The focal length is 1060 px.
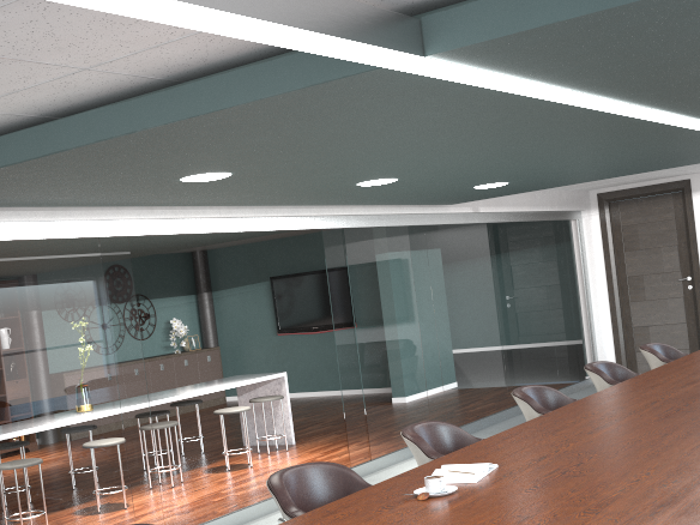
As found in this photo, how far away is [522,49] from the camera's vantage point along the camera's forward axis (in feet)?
10.2

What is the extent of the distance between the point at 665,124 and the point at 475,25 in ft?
8.98

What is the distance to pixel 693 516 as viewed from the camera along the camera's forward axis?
9.28ft

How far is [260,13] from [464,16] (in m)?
0.77

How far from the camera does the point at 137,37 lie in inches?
119

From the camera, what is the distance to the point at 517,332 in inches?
415

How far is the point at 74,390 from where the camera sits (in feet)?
18.6

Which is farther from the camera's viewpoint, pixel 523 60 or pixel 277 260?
pixel 277 260

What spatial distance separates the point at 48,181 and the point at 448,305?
5349 millimetres

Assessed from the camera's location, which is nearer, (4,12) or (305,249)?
(4,12)

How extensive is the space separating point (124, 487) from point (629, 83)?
356cm

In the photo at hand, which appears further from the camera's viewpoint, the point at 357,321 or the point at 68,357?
the point at 357,321

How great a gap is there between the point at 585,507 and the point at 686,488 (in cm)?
34

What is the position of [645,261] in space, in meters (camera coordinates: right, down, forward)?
(3.30, 0.00, 12.08)

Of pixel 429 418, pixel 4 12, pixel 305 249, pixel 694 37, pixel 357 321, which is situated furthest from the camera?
pixel 305 249

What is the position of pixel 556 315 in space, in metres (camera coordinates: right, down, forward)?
(2.19, 0.57, 11.41)

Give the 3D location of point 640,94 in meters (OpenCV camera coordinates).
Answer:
(1.13, -0.66, 4.27)

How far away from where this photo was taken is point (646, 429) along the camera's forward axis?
14.1ft

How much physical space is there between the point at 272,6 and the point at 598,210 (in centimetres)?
1030

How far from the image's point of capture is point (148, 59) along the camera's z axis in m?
3.29

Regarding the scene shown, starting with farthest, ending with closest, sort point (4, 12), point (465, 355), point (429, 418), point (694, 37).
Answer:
point (465, 355) > point (429, 418) > point (694, 37) > point (4, 12)

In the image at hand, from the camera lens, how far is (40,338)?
553 centimetres

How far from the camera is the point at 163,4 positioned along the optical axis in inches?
83.5
